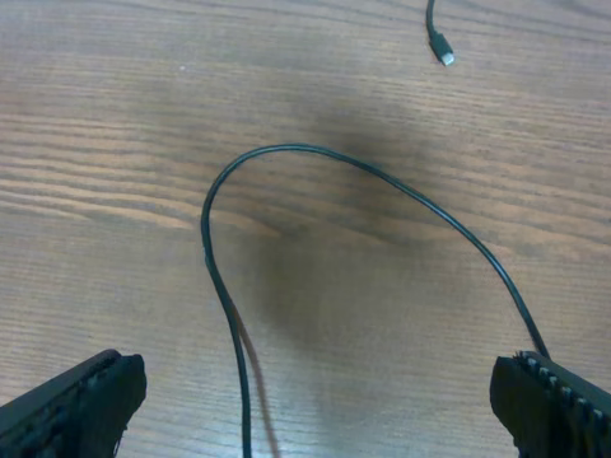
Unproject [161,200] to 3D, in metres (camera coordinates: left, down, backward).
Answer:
(0.103, -0.021, -0.300)

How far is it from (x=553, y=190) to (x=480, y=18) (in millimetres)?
164

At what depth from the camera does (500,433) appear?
24.2 cm

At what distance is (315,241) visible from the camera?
28.6 centimetres

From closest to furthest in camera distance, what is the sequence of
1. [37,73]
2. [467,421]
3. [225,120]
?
1. [467,421]
2. [225,120]
3. [37,73]

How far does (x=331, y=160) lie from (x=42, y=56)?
10.13 inches

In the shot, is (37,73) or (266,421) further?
(37,73)

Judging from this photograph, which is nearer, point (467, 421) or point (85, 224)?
point (467, 421)

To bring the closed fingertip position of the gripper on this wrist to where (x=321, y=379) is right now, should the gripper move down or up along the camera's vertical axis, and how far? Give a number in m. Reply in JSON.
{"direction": "down", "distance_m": 0.060}

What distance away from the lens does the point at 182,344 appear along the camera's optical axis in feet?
0.876

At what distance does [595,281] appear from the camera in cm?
26.9

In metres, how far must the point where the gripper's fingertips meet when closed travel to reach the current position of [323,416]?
0.174

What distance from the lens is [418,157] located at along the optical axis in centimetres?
30.5

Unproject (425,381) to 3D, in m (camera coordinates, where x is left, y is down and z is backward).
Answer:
(-0.075, 0.095, -0.254)

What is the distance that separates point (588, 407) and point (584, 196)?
273 millimetres

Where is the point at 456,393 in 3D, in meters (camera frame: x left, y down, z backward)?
(-0.093, 0.102, -0.251)

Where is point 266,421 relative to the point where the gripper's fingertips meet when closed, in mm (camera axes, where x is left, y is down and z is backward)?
(26, 83, -155)

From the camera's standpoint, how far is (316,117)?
31.8cm

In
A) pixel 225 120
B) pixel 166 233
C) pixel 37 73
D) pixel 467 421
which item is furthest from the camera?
pixel 37 73

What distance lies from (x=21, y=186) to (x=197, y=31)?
0.184m

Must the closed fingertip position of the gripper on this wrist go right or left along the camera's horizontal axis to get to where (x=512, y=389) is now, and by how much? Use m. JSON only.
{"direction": "right", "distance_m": 0.048}

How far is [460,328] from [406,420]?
0.218 feet

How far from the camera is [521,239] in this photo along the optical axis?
0.921 ft

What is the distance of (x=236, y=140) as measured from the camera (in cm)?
31.5

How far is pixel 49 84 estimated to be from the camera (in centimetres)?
33.8

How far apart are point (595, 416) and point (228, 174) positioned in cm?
26.9

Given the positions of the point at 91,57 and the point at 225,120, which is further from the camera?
the point at 91,57
